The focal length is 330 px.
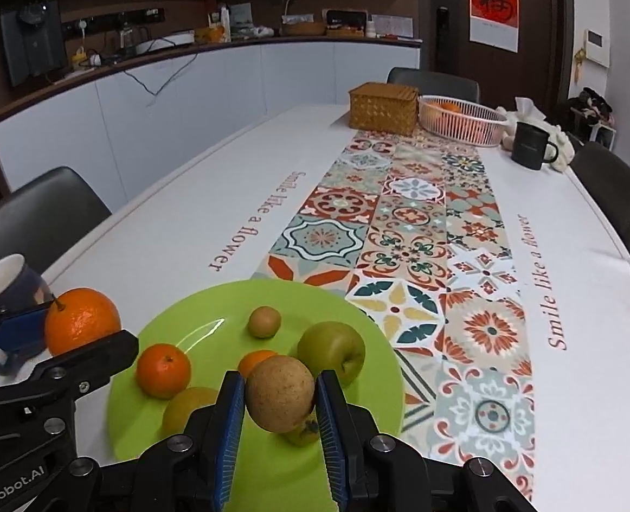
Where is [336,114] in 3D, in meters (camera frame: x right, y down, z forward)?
(0.072, -0.422, 0.937)

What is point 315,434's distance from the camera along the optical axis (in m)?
0.191

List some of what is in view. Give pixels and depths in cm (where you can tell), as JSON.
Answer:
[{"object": "small brown fruit", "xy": [264, 321], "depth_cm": 26.6}, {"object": "yellow pear", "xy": [187, 408]}, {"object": "green apple", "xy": [332, 350], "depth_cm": 21.6}, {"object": "brown pear", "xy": [281, 393], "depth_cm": 10.3}]

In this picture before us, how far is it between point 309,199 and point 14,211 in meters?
0.474

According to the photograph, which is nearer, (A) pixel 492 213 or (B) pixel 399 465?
(B) pixel 399 465

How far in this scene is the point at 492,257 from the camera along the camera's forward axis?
15.06 inches

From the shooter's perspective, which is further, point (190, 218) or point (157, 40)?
point (157, 40)

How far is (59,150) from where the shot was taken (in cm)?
75.1

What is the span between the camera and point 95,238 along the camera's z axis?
0.424 metres

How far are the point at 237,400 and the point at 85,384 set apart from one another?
0.062 meters

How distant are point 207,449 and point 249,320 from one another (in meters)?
0.207

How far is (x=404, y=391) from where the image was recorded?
218 millimetres

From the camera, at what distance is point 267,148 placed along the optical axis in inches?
27.07

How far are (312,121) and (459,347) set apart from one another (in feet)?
2.472

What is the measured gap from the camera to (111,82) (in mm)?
860

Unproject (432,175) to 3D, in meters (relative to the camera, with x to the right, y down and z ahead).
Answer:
(0.216, -0.150, 0.577)

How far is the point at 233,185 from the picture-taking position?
1.765 feet

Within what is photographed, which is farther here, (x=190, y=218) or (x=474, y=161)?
(x=474, y=161)
